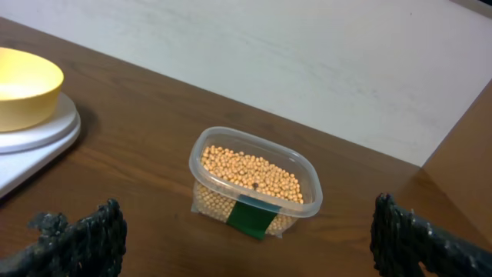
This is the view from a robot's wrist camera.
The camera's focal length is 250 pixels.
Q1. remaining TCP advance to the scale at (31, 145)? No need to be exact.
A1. 16 centimetres

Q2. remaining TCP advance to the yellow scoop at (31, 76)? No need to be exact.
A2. 23 centimetres

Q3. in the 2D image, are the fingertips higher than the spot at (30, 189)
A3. no

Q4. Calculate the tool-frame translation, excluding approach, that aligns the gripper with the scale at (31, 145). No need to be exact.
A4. left: 22 centimetres, then down: 4 centimetres

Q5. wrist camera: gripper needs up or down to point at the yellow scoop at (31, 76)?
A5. up

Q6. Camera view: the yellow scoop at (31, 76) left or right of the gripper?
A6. left

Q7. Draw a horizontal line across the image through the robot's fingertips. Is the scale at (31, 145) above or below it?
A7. above

